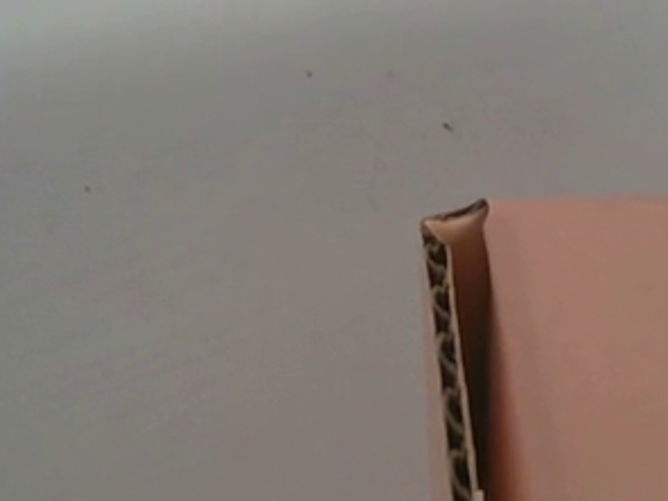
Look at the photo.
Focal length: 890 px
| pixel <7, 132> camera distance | 7.7 inches |
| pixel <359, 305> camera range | 8.3 inches |
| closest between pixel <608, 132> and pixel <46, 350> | pixel <46, 350> |
